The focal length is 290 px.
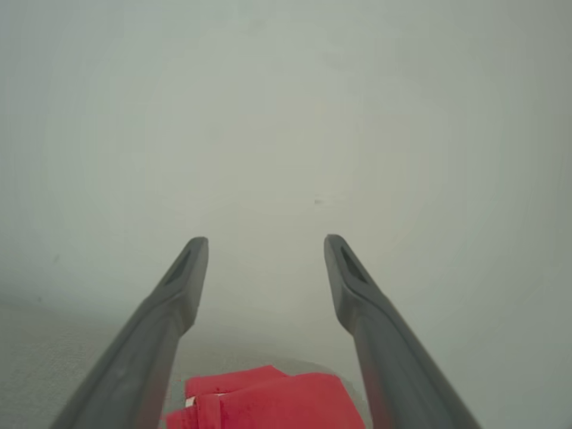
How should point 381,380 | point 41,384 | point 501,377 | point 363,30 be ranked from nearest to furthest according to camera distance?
point 381,380 → point 41,384 → point 363,30 → point 501,377

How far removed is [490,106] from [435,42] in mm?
126

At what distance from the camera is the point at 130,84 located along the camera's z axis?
403 millimetres

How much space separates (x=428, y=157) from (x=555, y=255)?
12.59 inches

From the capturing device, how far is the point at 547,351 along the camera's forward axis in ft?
1.96

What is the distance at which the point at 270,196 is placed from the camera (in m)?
0.47

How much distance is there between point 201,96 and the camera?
1.365ft

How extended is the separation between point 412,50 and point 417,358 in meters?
0.46

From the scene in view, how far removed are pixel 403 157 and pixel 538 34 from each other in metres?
0.24

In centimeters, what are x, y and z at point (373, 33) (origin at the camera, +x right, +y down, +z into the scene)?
(11.6, -23.9, 40.6)

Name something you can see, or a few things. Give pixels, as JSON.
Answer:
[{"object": "garment", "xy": [264, 398]}]

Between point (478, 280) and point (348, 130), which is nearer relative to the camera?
point (348, 130)

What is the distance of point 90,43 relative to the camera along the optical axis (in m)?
0.39

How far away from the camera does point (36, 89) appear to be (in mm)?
394

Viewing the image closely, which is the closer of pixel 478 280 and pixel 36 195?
pixel 36 195

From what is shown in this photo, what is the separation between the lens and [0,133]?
40.5 centimetres

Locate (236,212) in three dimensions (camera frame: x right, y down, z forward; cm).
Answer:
(-7.8, -0.3, 46.9)

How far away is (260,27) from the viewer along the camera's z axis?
0.40m
